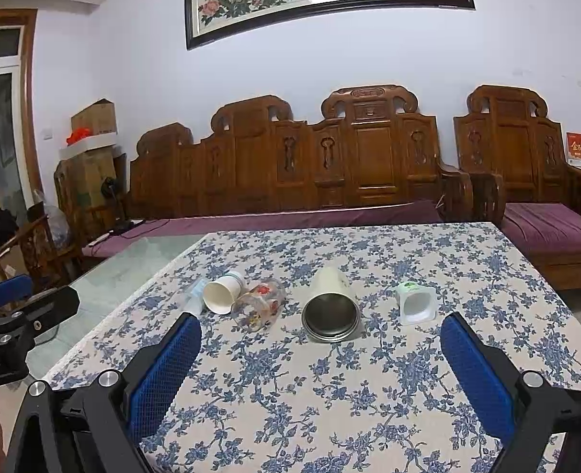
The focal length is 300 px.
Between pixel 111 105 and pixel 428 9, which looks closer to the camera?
pixel 428 9

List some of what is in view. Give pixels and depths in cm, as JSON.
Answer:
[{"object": "wooden armchair", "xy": [557, 208], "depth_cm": 101.2}]

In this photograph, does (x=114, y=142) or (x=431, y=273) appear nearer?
(x=431, y=273)

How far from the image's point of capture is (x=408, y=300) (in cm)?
44.4

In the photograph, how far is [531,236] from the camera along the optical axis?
31.70 inches

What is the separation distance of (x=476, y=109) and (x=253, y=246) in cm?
136.6

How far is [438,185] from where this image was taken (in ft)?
4.517

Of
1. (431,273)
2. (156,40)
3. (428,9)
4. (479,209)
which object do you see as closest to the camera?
(431,273)

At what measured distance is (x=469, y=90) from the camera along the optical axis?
4.084 feet

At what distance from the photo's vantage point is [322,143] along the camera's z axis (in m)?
1.550

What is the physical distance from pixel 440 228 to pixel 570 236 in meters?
0.597

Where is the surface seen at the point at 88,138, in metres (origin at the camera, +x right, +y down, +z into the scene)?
(-1.471, -0.682, 1.670)

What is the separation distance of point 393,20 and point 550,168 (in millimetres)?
1206

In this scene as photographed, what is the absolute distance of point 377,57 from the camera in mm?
1348

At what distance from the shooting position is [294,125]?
1.585 m

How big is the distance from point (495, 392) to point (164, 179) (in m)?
2.128

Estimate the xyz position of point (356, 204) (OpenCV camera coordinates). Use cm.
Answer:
(34.5, -17.1, 152.9)

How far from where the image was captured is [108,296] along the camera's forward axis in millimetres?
708
